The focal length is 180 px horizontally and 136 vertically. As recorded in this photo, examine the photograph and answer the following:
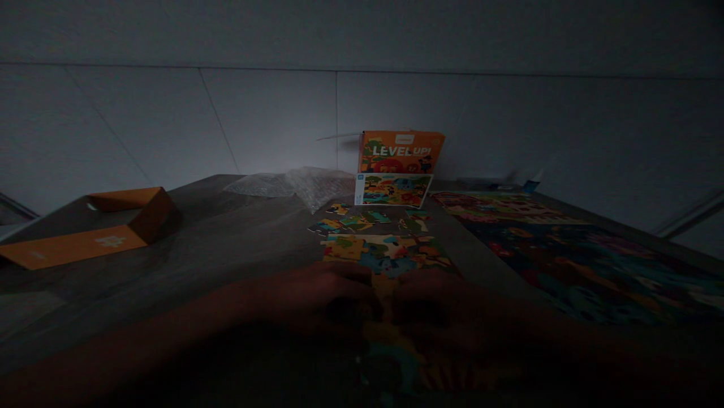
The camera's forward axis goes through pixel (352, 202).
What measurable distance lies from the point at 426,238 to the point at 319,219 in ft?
0.753

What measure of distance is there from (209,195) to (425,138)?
642 mm

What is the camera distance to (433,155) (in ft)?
1.475

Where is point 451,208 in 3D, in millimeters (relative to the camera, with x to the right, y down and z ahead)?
(264, 20, 468)

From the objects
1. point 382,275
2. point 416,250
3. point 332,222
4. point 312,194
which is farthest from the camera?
point 312,194

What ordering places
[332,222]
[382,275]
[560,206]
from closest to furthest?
1. [382,275]
2. [332,222]
3. [560,206]

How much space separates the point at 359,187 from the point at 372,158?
0.108 meters

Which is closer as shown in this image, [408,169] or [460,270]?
[460,270]

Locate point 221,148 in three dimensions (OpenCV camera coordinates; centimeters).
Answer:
(-49.1, -26.9, 65.6)

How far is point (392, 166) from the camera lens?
468 mm

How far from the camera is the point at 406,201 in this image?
1.542 feet

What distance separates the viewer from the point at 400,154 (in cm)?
44.6

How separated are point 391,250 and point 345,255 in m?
0.080

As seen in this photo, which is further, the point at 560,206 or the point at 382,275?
the point at 560,206

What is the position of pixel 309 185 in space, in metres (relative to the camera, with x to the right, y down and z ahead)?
(-0.111, -0.059, 0.455)

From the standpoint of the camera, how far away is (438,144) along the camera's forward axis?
0.434 meters

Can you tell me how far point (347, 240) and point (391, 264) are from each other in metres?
0.092

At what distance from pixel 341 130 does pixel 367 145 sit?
0.789 feet

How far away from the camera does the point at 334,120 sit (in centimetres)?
58.8

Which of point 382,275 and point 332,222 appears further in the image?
point 332,222

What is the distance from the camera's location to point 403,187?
0.433 m

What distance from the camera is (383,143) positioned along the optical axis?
431 mm

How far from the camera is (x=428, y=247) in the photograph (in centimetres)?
30.4
